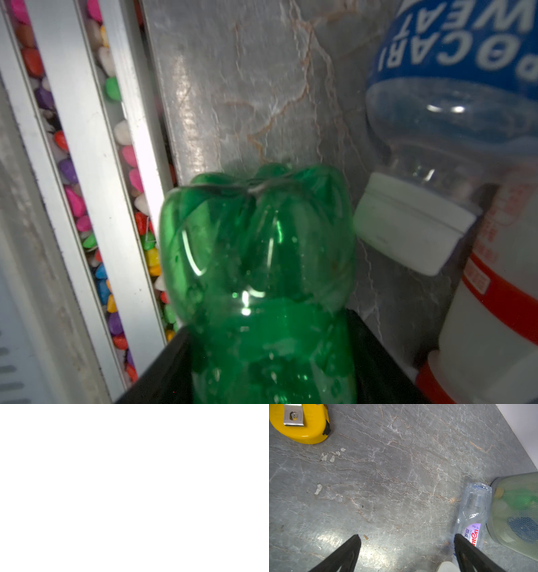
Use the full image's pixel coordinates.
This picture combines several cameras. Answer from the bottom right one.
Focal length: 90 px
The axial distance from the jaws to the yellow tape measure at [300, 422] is 7.8 cm.
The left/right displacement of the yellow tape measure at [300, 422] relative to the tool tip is 12.8 cm left.
